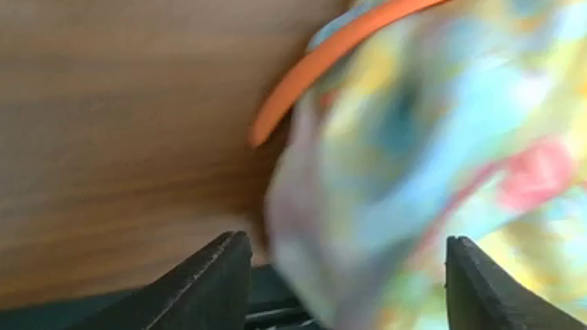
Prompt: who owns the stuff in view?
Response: Can't tell from the photo.

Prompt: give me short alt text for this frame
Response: Blurry close-up of multicolored fabric on a brown wood-look surface, with dark gripper fingers at the bottom.

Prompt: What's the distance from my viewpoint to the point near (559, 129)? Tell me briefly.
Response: Depth: 0.244 metres.

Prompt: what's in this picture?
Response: A crumpled, multicolored piece of cloth and a curved orange strip lie over a brown wood-grain surface, with two dark gripper fingers at the bottom edge.

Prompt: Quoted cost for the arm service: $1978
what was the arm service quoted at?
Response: $1978

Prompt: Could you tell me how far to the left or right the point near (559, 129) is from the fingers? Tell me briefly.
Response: 0.080 metres to the right or so.

